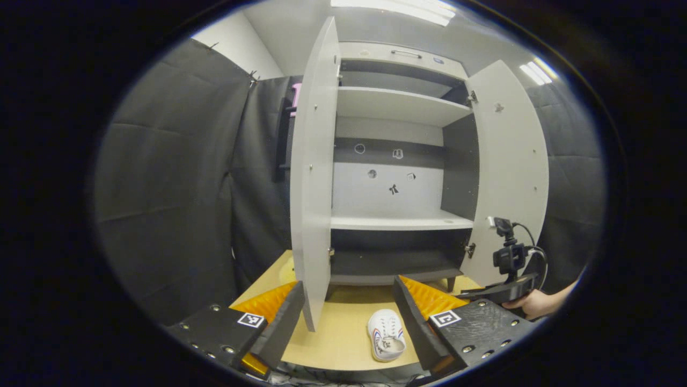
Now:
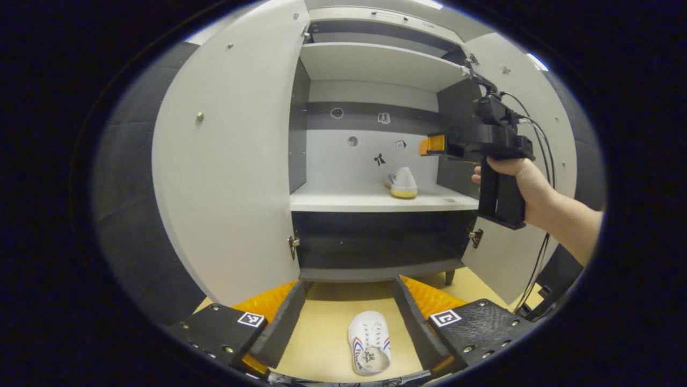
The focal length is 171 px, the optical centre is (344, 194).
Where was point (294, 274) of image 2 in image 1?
[328, 278]
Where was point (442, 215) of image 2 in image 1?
[444, 233]
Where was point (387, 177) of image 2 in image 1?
[400, 204]
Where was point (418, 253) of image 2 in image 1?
[424, 264]
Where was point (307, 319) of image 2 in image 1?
[331, 315]
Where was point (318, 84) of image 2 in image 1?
[344, 121]
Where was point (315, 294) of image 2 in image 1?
[340, 295]
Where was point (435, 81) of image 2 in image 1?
[442, 119]
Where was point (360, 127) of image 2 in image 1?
[378, 161]
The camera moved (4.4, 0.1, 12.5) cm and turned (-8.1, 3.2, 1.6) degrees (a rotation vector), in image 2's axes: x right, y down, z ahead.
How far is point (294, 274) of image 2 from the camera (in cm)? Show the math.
Same point in image 1: (328, 278)
Lens distortion: too large to triangulate
Depth by eye: about 32.3 cm
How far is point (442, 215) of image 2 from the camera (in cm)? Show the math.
Same point in image 1: (444, 233)
Lens distortion: too large to triangulate
Depth by eye: about 51.5 cm
